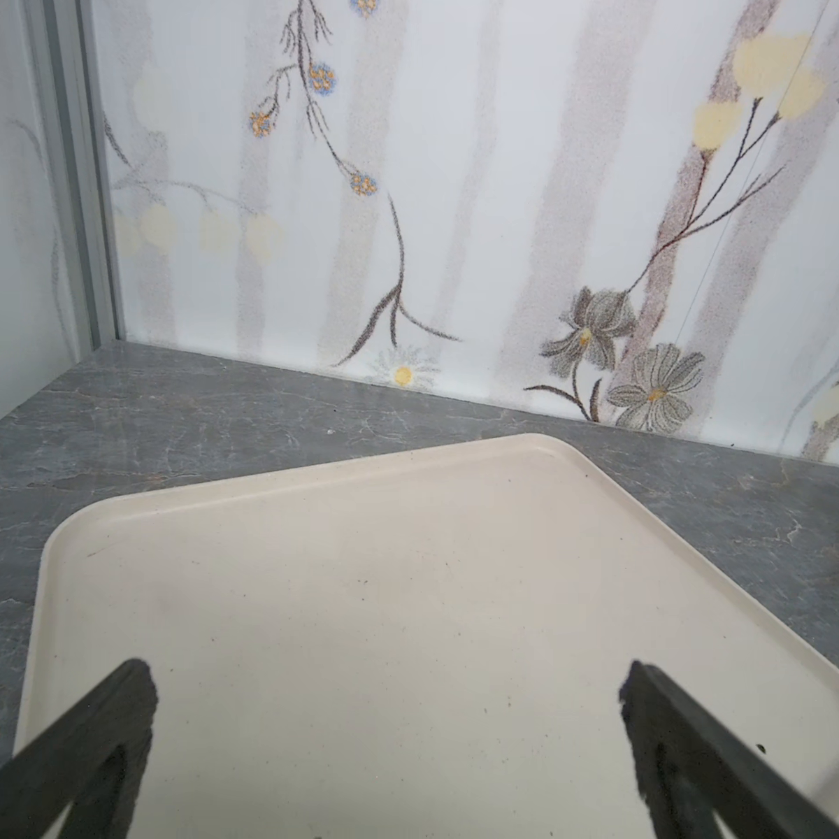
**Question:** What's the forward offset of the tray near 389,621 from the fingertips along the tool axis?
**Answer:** approx. 11.5 cm

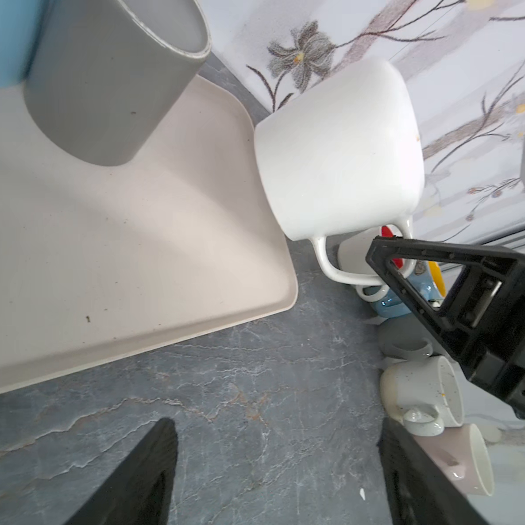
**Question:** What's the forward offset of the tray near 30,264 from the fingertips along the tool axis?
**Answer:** approx. 10.1 cm

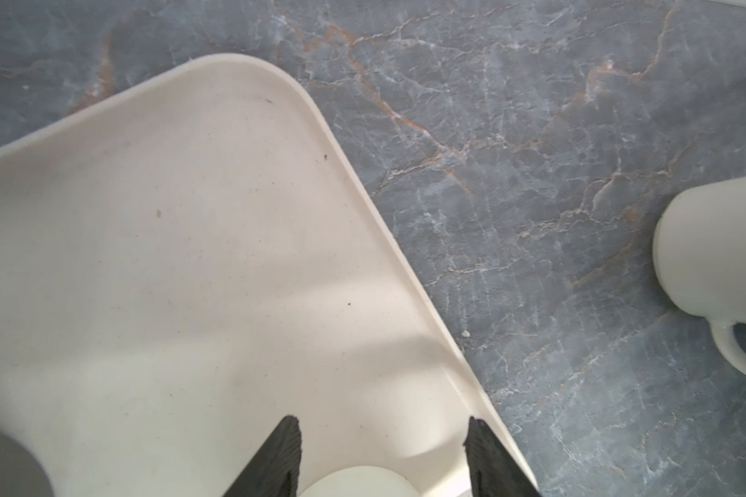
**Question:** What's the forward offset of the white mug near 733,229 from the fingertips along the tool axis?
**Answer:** approx. 9.0 cm

